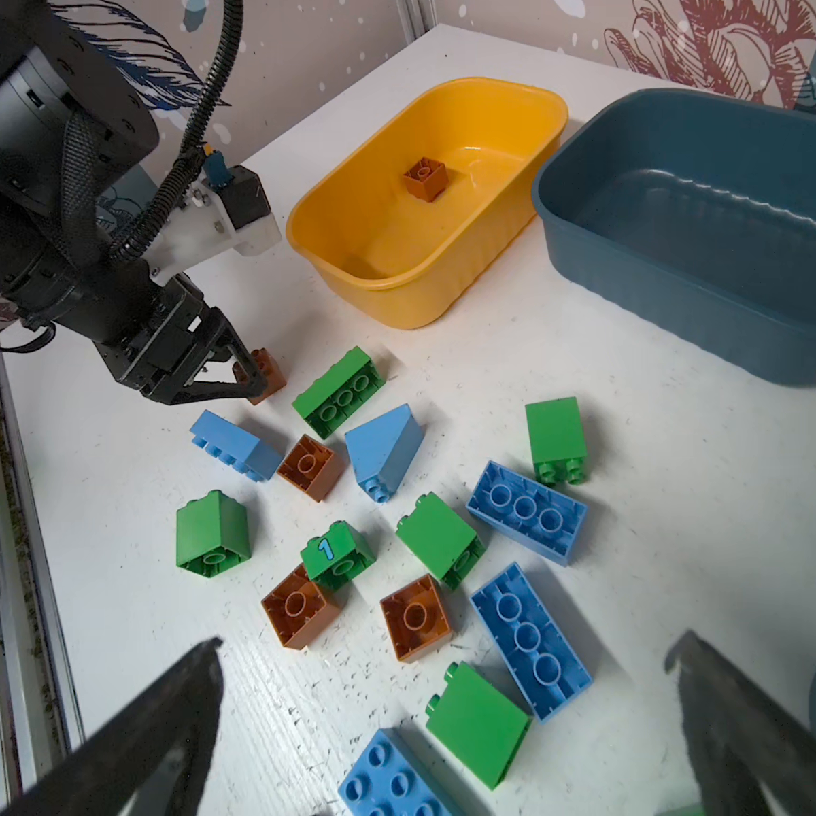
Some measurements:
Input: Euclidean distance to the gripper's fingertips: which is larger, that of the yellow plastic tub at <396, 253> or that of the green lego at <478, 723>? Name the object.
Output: the yellow plastic tub
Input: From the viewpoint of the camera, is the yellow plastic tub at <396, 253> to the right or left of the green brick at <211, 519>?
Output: right
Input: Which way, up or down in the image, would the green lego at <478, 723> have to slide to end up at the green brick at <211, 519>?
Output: up
